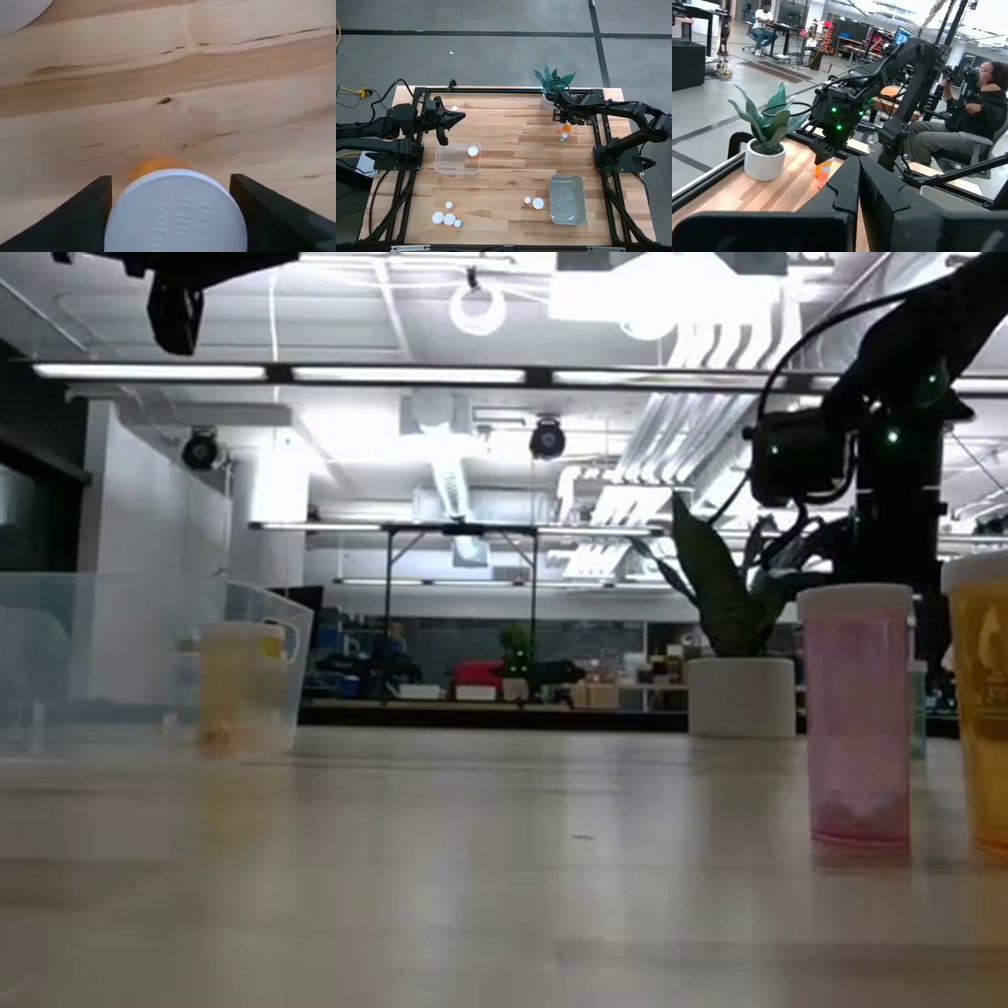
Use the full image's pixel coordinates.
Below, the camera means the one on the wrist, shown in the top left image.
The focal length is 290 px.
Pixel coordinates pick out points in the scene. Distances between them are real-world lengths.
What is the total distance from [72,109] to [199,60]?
0.235 feet

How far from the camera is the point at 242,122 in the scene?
160mm

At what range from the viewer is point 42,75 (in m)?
0.15

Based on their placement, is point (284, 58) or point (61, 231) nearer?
point (61, 231)

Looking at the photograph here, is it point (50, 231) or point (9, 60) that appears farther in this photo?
point (9, 60)

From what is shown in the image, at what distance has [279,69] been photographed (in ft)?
0.53

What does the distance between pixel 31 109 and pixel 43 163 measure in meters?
0.03

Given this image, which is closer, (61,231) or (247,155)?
(61,231)

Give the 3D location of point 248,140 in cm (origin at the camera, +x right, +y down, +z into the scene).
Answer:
(4.3, 0.8, 16.0)

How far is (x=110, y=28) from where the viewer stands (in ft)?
0.50

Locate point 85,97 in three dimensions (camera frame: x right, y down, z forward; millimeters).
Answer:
(-44, -15, 152)

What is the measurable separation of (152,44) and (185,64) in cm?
2.0

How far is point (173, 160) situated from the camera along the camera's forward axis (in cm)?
15.6

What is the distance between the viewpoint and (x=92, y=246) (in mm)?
77

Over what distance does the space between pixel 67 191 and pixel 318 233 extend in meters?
0.12

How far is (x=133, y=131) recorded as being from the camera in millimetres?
154

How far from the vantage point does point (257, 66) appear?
6.30 inches
